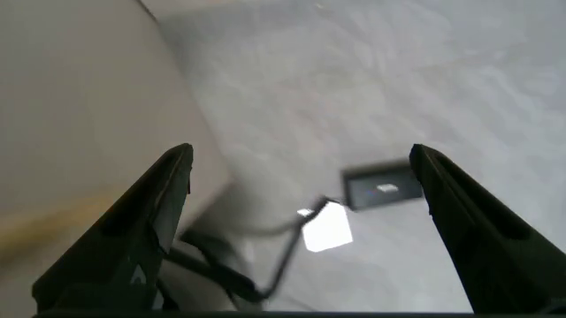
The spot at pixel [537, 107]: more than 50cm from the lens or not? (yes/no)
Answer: Yes
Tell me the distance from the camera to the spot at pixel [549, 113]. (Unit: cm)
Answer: 80.1
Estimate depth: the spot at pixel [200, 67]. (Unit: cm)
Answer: 75.0
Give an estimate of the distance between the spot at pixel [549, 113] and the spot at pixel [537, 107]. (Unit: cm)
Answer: 4.1
